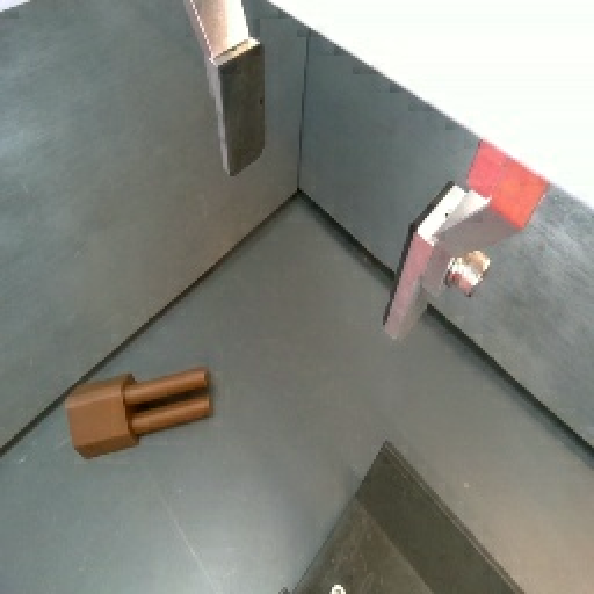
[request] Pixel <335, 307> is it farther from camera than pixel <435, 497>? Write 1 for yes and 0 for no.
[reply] 1
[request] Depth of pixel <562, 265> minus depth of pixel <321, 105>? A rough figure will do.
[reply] About -11 cm
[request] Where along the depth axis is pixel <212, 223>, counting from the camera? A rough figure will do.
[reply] About 36 cm
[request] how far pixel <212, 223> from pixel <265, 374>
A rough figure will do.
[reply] About 13 cm
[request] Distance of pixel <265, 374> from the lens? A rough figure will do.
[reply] About 31 cm
